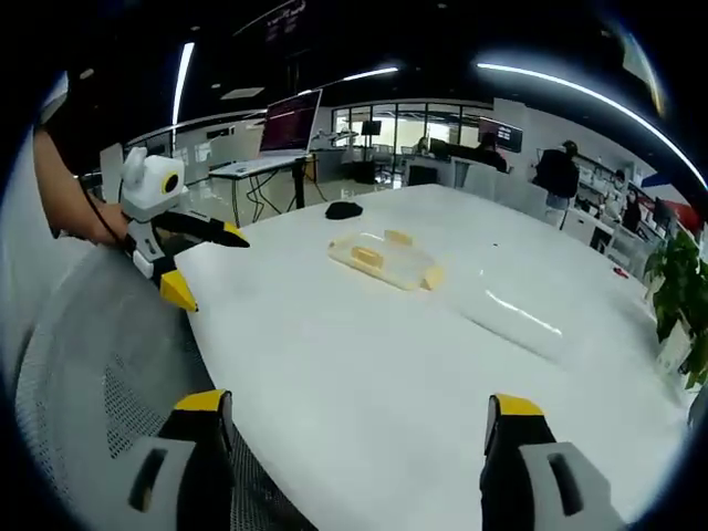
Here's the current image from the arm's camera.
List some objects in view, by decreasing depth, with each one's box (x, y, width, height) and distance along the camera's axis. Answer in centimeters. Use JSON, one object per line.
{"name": "wall-mounted tv screen", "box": [478, 117, 45, 36], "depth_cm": 204.5}
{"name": "gray mesh chair", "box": [461, 162, 42, 39], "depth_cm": 97.2}
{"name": "gray mesh chair", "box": [494, 175, 54, 46], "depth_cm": 86.5}
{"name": "laptop", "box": [210, 90, 112, 87], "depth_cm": 66.8}
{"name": "clear plastic container", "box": [327, 230, 115, 61], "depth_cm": 40.1}

